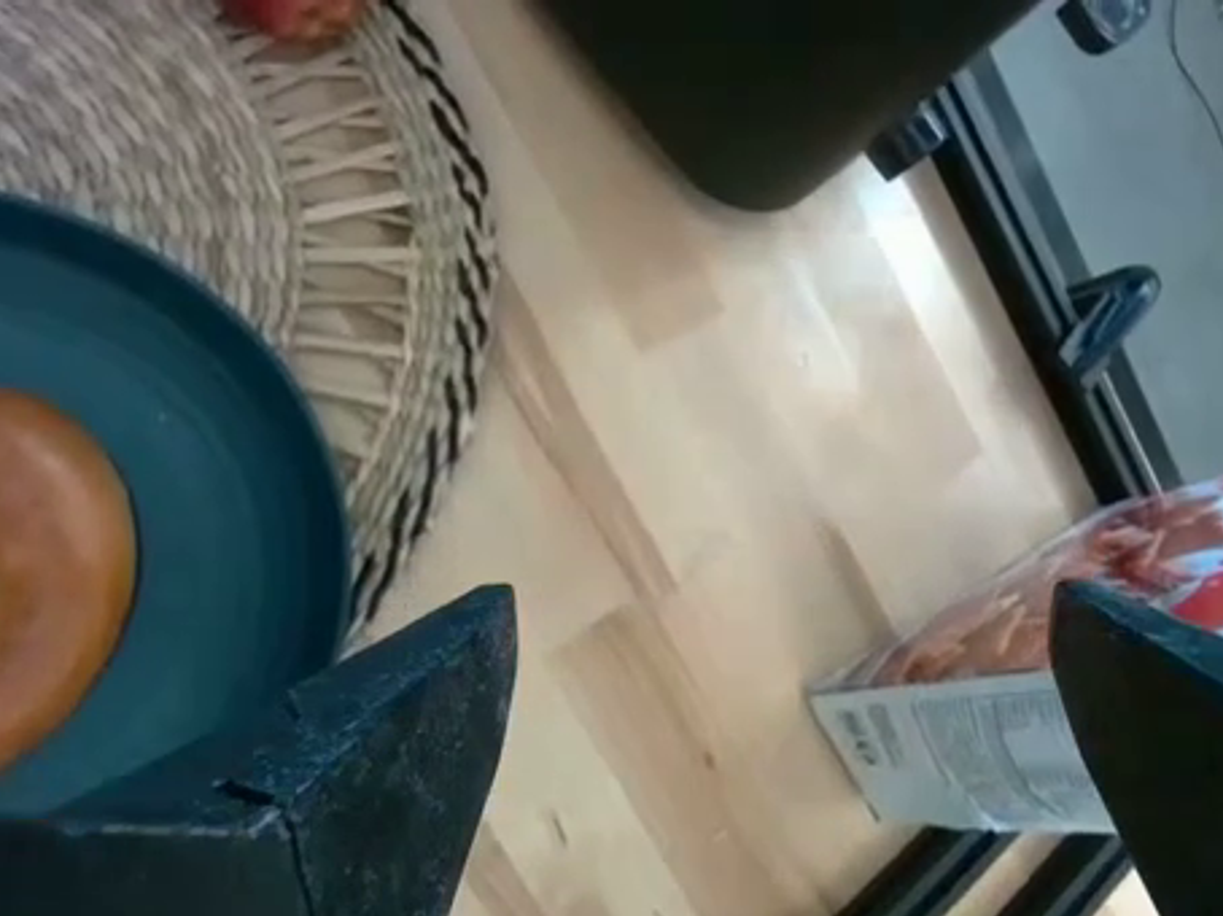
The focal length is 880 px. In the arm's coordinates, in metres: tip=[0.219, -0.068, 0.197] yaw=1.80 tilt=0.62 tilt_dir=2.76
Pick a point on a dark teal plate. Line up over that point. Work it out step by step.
Dark teal plate: pixel (17, 300)
Where the gripper would land: (518, 609)
Gap right in the image ≈ -0.143 m
Gap up in the image ≈ 0.083 m
Image right, in the arm's axes = (cos(yaw), sin(yaw)) = (cos(1.80), sin(1.80)) = (-0.227, 0.974)
Image up, in the arm's axes = (-sin(yaw), cos(yaw)) = (-0.974, -0.227)
Move = gap right * image right + gap up * image up = -0.143 * (-0.227, 0.974) + 0.083 * (-0.974, -0.227) = (-0.048, -0.158) m
Target = tip + move = (0.219, -0.068) + (-0.048, -0.158) = (0.171, -0.226) m
Length of the move = sqrt((-0.048)^2 + (-0.158)^2) = 0.165 m
Lined up before the move (within 0.02 m)? 0.165 >= 0.02, so no
